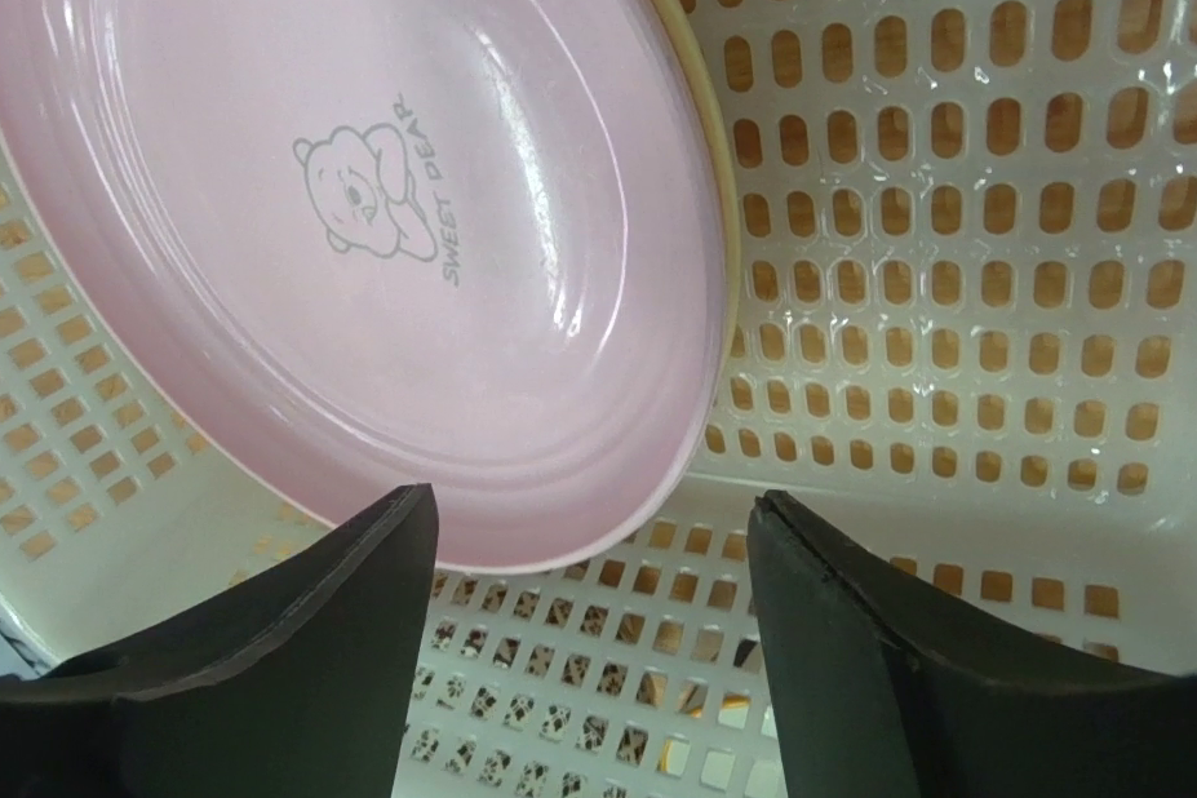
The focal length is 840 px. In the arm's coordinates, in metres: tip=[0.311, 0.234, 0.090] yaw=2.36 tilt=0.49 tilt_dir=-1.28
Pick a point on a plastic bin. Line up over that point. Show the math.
Plastic bin: pixel (978, 196)
Spot straight below the gripper: (665, 386)
Gap right in the image ≈ 0.050 m
Gap up in the image ≈ 0.041 m
Image right, in the arm's axes = (cos(yaw), sin(yaw)) = (cos(2.36), sin(2.36)) = (-0.710, 0.704)
Image up, in the arm's axes = (-sin(yaw), cos(yaw)) = (-0.704, -0.710)
Move = gap right × image right + gap up × image up = 0.050 × (-0.710, 0.704) + 0.041 × (-0.704, -0.710) = (-0.064, 0.006) m
Goal = tip + move = (0.311, 0.234) + (-0.064, 0.006) = (0.247, 0.240) m
Length of the move = √((-0.064)² + 0.006²) = 0.064 m
Already lined up (within 0.02 m)? 0.064 ≥ 0.02, so no
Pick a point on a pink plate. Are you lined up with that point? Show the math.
Pink plate: pixel (357, 236)
Spot straight below the gripper: (665, 386)
Gap right in the image ≈ -0.090 m
Gap up in the image ≈ 0.011 m
Image right, in the arm's axes = (cos(yaw), sin(yaw)) = (cos(2.36), sin(2.36)) = (-0.710, 0.704)
Image up, in the arm's axes = (-sin(yaw), cos(yaw)) = (-0.704, -0.710)
Move = gap right × image right + gap up × image up = -0.090 × (-0.710, 0.704) + 0.011 × (-0.704, -0.710) = (0.056, -0.071) m
Goal = tip + move = (0.311, 0.234) + (0.056, -0.071) = (0.367, 0.163) m
Length of the move = √(0.056² + (-0.071)²) = 0.090 m
Lined up (within 0.02 m)? 0.090 ≥ 0.02, so no
